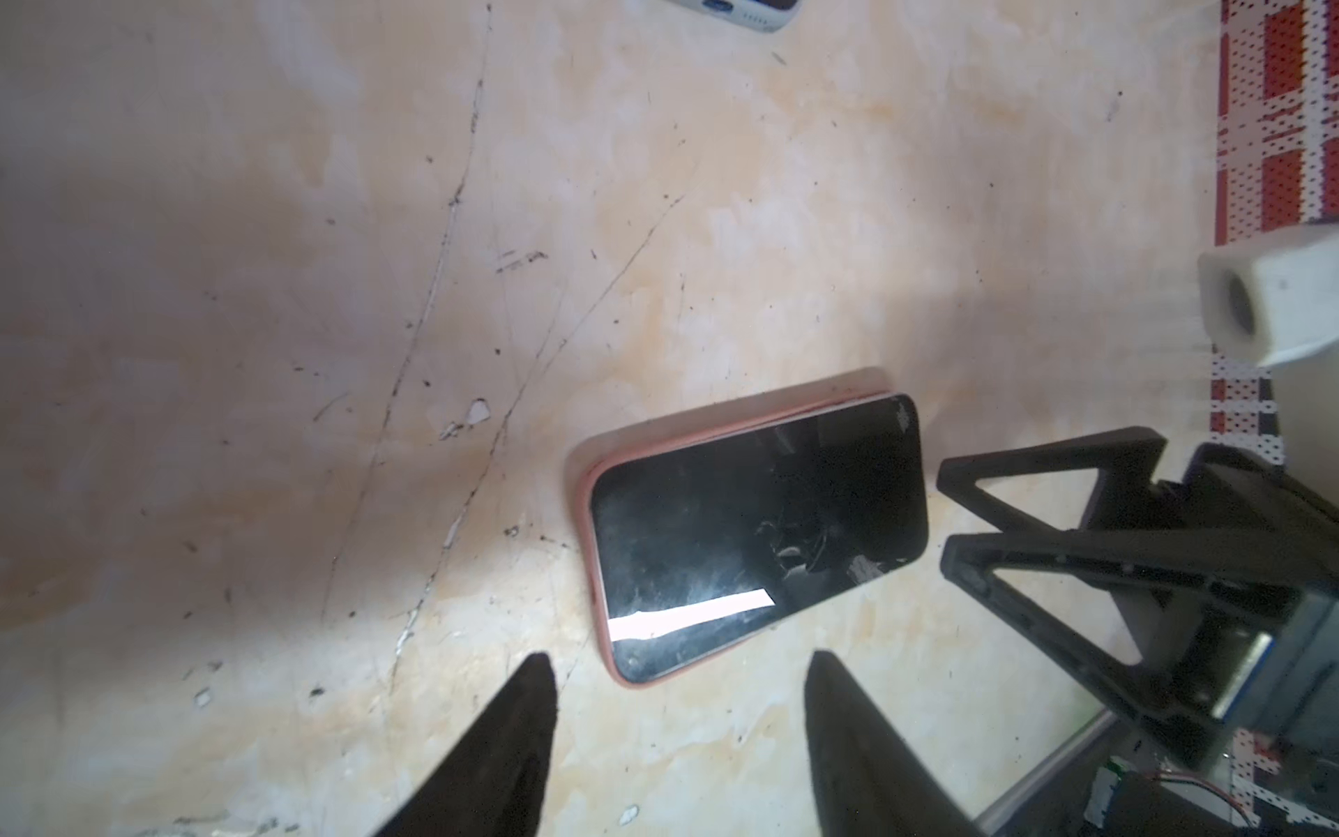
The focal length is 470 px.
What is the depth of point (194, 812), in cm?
11.3
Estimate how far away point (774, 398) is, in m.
0.19
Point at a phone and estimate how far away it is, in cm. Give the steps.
Pixel: (741, 521)
Edge pixels: (733, 424), (779, 619)
Apparent span = √((779 − 733)² + (619 − 424)²) = 200 px
Physical span ≈ 7.4 cm
Depth = focal length × physical span / apparent span = 470 × 7.4 / 200 = 17.4 cm
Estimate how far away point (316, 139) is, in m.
0.12
